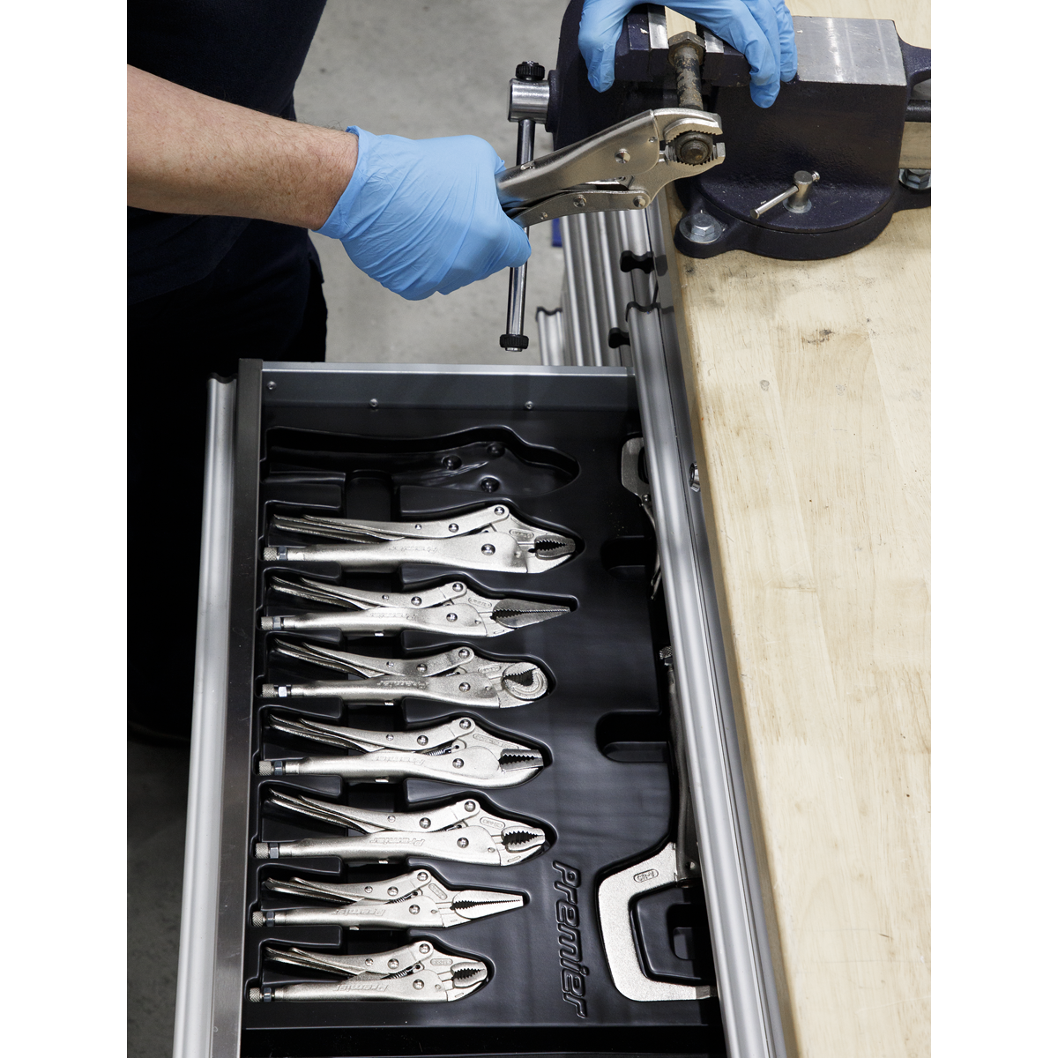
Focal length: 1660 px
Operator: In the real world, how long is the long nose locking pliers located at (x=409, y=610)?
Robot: 0.22 m.
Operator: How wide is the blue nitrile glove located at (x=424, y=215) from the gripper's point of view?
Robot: 0.12 m.
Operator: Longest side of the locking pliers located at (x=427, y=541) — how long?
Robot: 0.23 m.
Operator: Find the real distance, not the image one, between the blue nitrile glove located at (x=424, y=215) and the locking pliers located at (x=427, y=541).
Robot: 0.24 m.
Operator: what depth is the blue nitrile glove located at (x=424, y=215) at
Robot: 1.20 m.
